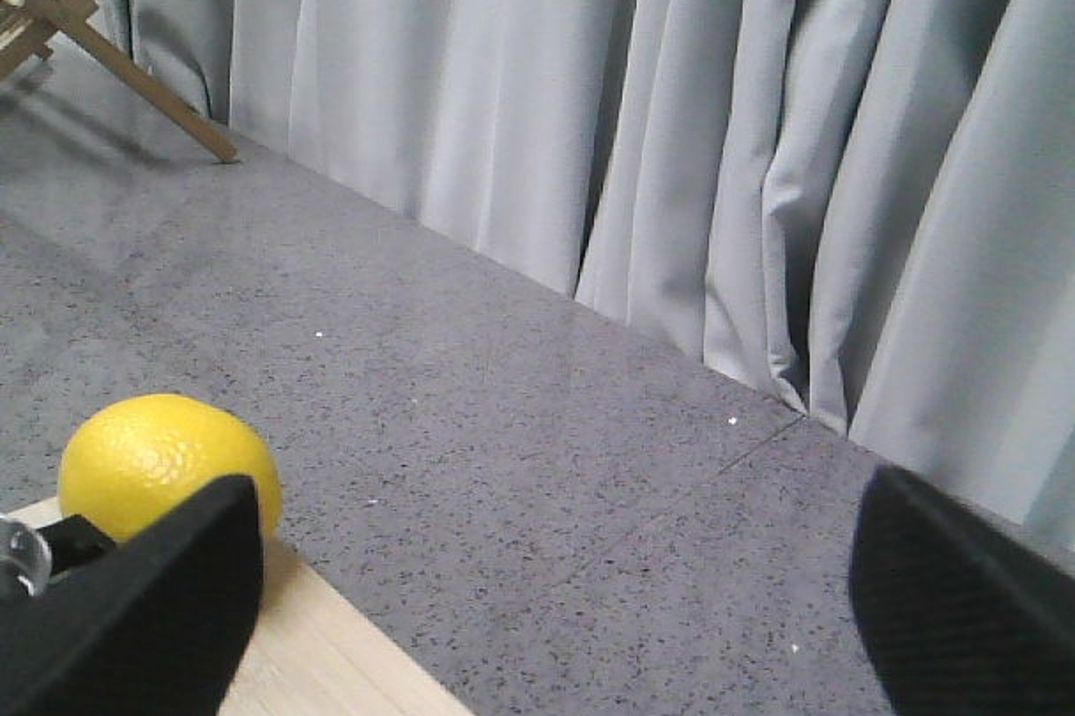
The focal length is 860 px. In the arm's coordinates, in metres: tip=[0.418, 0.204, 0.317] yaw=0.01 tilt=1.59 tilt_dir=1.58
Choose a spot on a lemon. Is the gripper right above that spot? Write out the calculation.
Lemon: at (168, 464)
Spot straight below the gripper: below the picture
Gap right in the picture: about -0.121 m
Gap up in the picture: about 0.162 m
Picture right, in the arm's axes = (cos(yaw), sin(yaw)) = (cos(0.01), sin(0.01)) = (1.000, 0.010)
Picture up, in the arm's axes = (-sin(yaw), cos(yaw)) = (-0.010, 1.000)
Move = gap right * picture right + gap up * picture up = -0.121 * (1.000, 0.010) + 0.162 * (-0.010, 1.000) = (-0.123, 0.161) m
Target = tip + move = (0.418, 0.204) + (-0.123, 0.161) = (0.295, 0.365) m
Distance to move = sqrt((-0.123)^2 + 0.161^2) = 0.203 m
Lined up (within 0.02 m)? 0.203 >= 0.02, so no
